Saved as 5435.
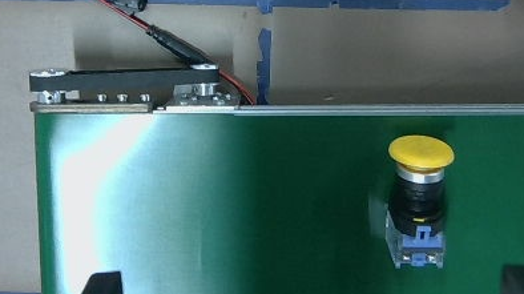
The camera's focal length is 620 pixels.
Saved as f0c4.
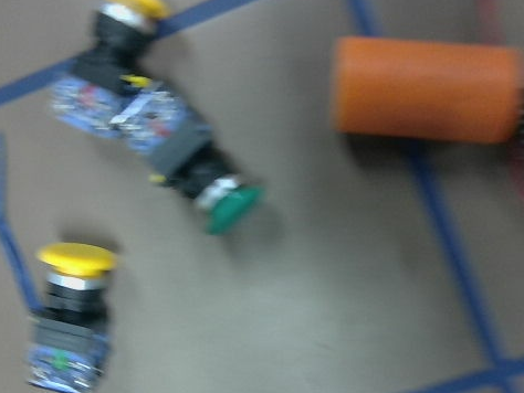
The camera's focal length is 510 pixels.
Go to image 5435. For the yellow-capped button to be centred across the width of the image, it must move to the left.
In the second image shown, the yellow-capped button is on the left.
